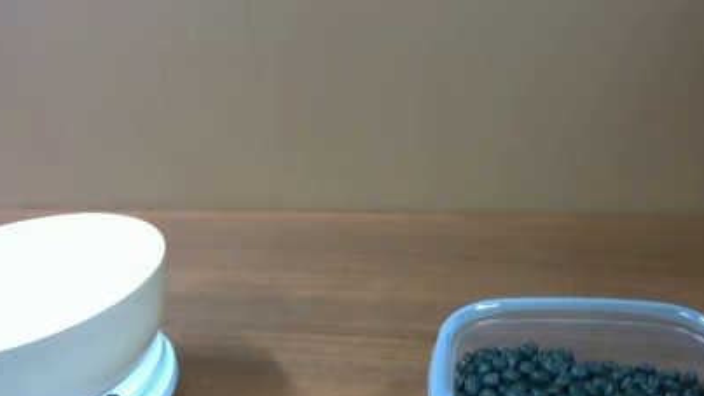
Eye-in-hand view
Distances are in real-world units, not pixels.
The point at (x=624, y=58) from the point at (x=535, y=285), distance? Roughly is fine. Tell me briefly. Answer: It's about 10 inches.
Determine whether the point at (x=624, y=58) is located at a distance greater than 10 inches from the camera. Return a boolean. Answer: true
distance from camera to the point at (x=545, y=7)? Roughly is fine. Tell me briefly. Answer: Looks like 21 inches.
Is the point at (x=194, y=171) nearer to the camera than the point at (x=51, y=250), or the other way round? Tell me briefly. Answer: Pretty sure it's the point at (x=51, y=250).
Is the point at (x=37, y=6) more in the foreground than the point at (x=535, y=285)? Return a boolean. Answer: false
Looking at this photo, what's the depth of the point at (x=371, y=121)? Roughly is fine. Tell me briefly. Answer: It's roughly 24 inches from the lens.
